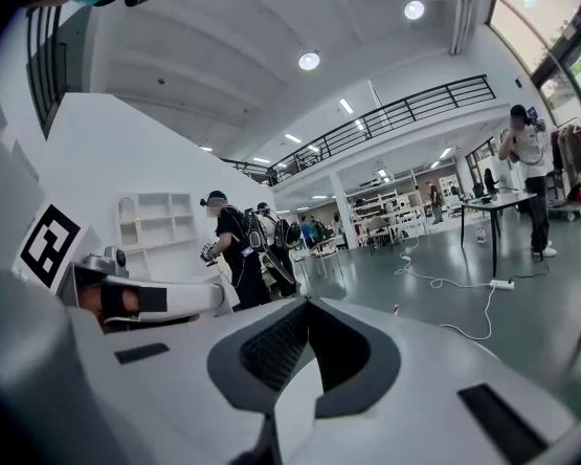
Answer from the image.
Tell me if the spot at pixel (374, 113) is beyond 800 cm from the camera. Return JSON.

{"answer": false}

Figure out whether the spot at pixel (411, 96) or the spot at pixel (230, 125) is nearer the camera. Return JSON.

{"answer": "spot at pixel (411, 96)"}

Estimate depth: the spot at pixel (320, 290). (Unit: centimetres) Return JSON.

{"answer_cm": 243}

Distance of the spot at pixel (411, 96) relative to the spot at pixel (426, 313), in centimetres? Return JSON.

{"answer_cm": 484}

